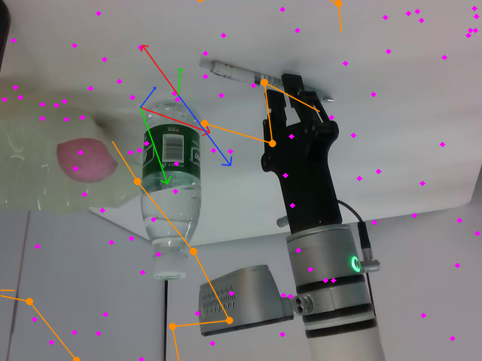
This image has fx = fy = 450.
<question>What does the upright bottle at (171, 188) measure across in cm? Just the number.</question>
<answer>5.7</answer>
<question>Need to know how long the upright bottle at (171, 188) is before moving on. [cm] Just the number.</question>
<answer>18.2</answer>
